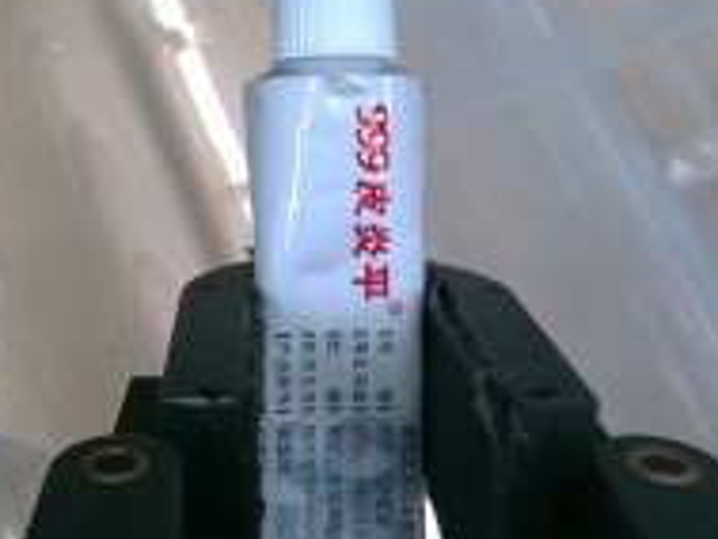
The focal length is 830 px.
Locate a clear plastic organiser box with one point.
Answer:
(697, 146)

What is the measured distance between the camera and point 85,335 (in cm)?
27.5

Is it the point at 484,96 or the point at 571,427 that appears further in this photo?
the point at 484,96

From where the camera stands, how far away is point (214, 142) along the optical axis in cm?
30.2

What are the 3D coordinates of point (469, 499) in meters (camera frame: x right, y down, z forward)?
(0.011, 0.023, 0.085)

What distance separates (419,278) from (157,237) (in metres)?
0.202

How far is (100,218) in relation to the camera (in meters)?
0.287

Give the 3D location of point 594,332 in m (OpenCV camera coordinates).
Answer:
(0.082, 0.022, 0.302)

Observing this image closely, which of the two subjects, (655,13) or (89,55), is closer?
(89,55)

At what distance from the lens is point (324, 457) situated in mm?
96

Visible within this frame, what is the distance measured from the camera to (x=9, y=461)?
0.260 m

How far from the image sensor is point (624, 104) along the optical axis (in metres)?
0.331

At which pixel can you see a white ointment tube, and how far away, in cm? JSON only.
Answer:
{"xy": [332, 225], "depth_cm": 9.8}

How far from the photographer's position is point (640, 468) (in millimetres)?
75

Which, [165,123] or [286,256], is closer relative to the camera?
[286,256]

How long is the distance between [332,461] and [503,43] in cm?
26.6

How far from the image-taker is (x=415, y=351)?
0.100 metres

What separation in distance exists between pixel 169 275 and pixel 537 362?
0.218 meters

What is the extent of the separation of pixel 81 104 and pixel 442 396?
0.804 ft
